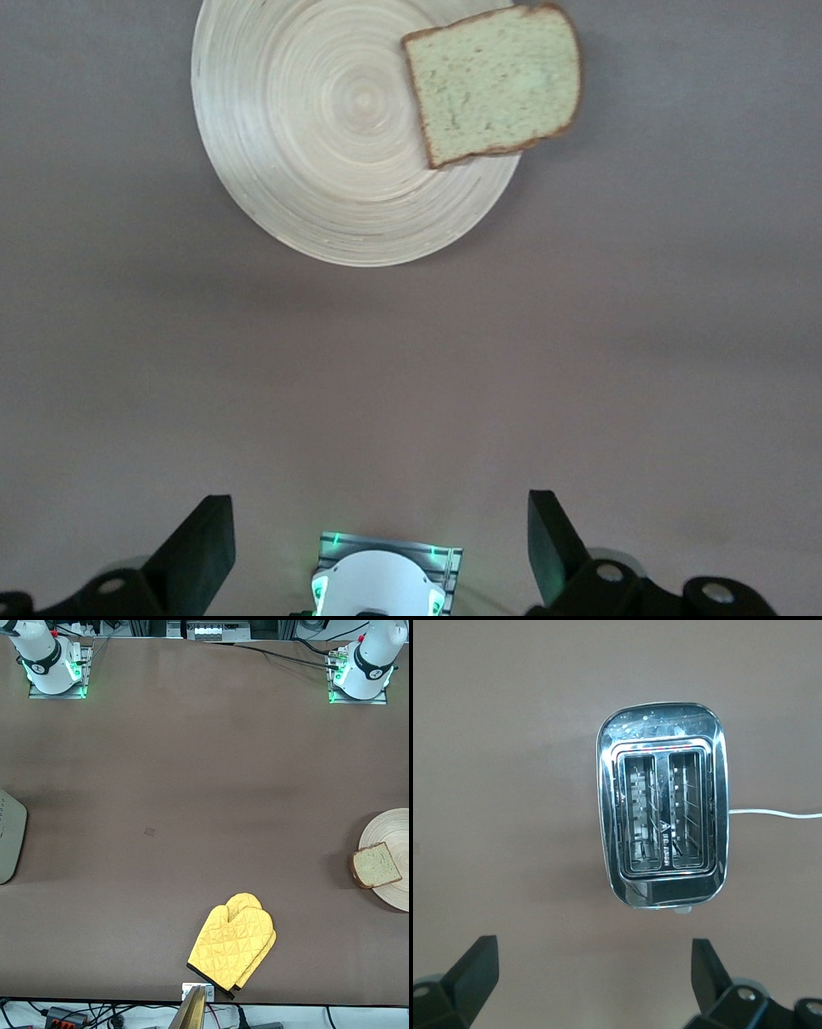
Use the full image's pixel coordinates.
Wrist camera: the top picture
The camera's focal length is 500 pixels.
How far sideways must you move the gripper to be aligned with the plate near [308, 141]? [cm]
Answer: left: 9.3
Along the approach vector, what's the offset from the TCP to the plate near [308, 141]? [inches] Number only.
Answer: 13.2
